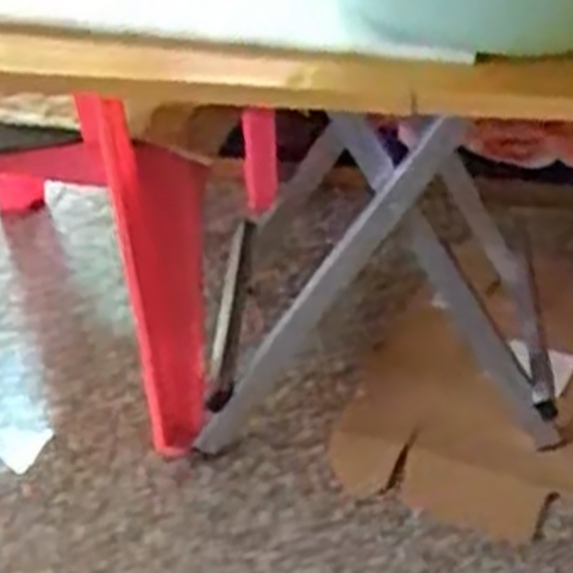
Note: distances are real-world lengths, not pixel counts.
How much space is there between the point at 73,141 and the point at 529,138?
0.578 m

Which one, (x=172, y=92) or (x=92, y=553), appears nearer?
(x=172, y=92)

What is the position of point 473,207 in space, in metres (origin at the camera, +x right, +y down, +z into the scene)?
(0.203, -0.086, 1.306)

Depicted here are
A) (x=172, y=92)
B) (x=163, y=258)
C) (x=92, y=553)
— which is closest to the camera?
(x=172, y=92)

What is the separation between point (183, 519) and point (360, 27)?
1.577 feet

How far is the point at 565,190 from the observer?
1.462 metres

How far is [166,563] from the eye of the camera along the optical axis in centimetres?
110.9

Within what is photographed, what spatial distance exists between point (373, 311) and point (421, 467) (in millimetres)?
225

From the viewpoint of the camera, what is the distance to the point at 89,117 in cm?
98.5

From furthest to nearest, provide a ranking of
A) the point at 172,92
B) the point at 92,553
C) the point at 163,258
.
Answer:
the point at 163,258
the point at 92,553
the point at 172,92

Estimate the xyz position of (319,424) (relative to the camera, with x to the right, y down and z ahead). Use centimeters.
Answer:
(3.5, 14.4, 126.0)

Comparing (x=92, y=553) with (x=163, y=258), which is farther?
(x=163, y=258)

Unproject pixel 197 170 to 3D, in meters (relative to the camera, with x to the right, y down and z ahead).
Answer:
(-0.077, -0.102, 1.075)

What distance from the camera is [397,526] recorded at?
3.671 feet

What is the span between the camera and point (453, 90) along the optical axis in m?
0.781

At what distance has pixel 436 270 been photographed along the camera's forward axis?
134.4cm

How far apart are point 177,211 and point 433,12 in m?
0.303

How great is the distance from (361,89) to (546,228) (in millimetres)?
762

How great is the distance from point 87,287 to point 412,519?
48.4cm

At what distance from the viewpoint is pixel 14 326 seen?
1.348 metres

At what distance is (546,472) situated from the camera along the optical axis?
1.206 meters

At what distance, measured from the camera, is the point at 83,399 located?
4.081 ft
